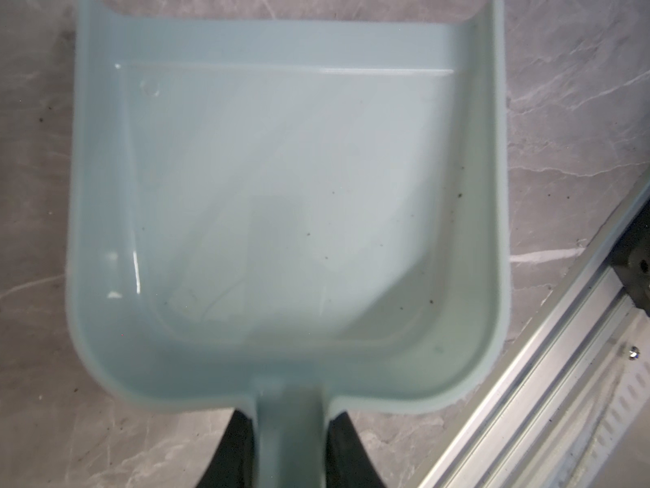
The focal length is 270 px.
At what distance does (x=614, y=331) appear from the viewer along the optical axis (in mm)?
238

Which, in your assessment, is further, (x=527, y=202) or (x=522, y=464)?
(x=522, y=464)

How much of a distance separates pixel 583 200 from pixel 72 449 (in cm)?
32.7

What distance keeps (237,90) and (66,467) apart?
0.574ft

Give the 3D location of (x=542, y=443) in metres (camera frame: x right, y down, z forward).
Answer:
(0.157, 0.136, 0.226)

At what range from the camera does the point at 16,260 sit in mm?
99

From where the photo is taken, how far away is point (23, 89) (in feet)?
0.307

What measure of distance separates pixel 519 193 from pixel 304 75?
0.158 meters

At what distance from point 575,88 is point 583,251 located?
0.331 feet

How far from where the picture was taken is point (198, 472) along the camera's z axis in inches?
5.36

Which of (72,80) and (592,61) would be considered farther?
(592,61)

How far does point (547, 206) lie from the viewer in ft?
0.650

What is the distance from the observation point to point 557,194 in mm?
200

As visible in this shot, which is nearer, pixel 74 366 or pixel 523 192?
pixel 74 366

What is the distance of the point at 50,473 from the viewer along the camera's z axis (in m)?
0.112

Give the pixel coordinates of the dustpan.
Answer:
(289, 211)

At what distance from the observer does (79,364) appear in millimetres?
111

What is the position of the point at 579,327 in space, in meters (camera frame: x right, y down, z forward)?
(0.182, 0.057, 0.226)
